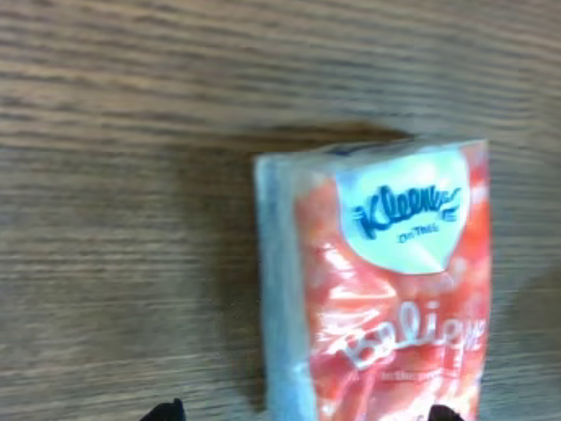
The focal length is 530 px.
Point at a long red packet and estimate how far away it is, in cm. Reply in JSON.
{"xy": [372, 209], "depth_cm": 11.0}
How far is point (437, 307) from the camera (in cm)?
12.2
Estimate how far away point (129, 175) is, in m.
0.115
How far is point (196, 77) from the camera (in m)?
0.117
